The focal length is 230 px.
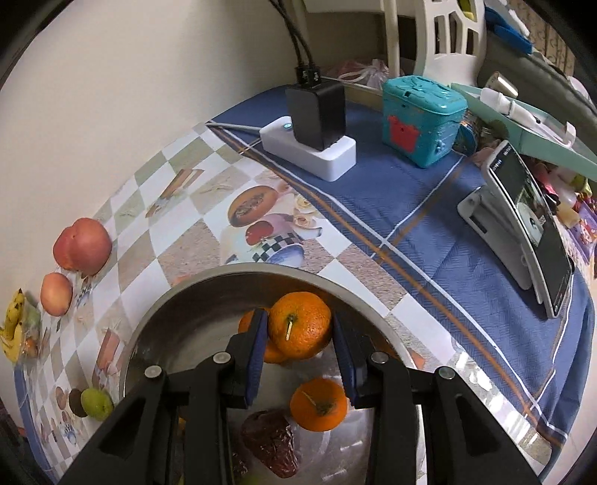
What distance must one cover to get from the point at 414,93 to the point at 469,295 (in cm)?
19.0

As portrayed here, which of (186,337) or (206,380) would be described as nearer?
(206,380)

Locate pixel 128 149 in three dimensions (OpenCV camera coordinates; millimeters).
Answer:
(-305, -194, 296)

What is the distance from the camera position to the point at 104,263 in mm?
244

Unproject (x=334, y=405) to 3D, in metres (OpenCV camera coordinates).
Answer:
(0.021, 0.087, 0.112)

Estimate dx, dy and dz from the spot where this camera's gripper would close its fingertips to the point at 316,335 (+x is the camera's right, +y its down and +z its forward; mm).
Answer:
(8, 2, -23)

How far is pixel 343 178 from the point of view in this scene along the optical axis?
8.89 inches

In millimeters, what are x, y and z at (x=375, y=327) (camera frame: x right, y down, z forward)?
(46, 42, 126)

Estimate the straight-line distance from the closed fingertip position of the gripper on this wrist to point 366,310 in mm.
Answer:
40

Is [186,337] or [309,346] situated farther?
[186,337]

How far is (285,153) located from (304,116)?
6.6cm

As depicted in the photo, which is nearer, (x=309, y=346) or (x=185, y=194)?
(x=309, y=346)

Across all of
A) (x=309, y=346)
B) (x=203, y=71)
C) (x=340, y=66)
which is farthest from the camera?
(x=340, y=66)

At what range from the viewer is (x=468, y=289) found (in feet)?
0.486

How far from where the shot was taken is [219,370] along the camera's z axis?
6.8cm

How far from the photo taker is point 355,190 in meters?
0.210

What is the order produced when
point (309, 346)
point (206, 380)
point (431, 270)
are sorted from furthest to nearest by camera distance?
point (431, 270) > point (309, 346) > point (206, 380)

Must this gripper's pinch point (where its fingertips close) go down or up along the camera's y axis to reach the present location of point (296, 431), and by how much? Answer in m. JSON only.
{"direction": "down", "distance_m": 0.090}

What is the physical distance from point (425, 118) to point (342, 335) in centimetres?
20.9

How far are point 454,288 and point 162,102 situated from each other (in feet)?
1.603

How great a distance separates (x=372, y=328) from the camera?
0.128m

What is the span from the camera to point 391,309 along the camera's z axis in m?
0.157

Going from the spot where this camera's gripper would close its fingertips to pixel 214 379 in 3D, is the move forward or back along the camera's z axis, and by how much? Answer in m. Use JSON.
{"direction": "back", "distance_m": 0.066}

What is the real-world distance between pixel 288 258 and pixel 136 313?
0.559 ft

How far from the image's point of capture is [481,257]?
15.8 cm

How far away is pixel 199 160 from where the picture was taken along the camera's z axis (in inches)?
11.66

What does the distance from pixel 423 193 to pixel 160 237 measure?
0.285 meters
